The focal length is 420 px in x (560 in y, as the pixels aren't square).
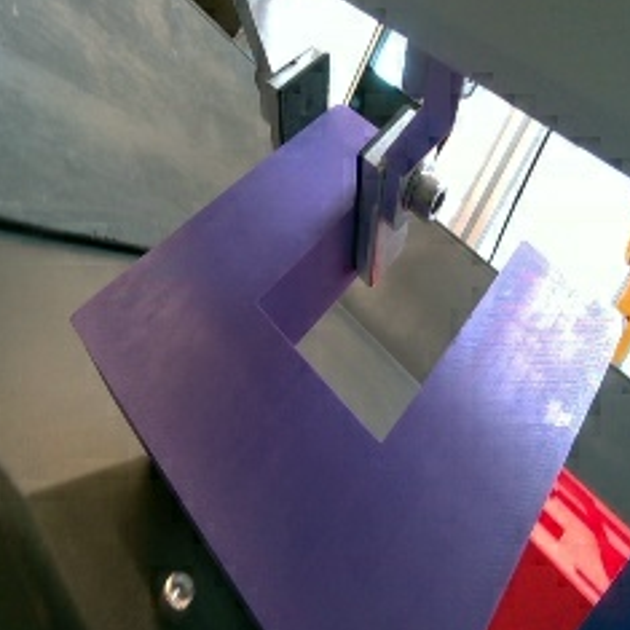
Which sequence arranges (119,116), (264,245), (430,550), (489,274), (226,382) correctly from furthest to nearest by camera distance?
(489,274) > (119,116) > (264,245) > (226,382) > (430,550)

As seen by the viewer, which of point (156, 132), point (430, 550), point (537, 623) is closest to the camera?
point (430, 550)

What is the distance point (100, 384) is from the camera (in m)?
0.194

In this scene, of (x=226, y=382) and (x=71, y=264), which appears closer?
(x=226, y=382)

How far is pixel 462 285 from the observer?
0.540m

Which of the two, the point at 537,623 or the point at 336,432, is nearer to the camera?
the point at 336,432

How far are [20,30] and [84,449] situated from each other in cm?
21.2

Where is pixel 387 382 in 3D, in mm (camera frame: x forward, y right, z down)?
(467, 81, 56)

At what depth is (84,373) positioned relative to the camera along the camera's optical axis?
19.3 centimetres

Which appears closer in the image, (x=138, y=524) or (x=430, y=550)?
(x=430, y=550)

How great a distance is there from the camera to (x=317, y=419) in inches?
5.01

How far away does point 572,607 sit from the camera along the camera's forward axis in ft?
0.694

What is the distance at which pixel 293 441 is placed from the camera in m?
0.124

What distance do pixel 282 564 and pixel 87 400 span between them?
119 mm

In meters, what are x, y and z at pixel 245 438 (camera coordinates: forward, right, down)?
(0.124, -0.021, 0.027)

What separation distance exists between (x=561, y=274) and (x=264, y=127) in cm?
41.9

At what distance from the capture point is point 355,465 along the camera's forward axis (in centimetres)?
12.1

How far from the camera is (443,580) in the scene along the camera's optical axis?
4.22 inches

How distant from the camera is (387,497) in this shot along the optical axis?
0.116m

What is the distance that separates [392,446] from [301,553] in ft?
0.114

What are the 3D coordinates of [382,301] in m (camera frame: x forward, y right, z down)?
(0.570, 0.091, -0.014)

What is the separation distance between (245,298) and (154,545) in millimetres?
71
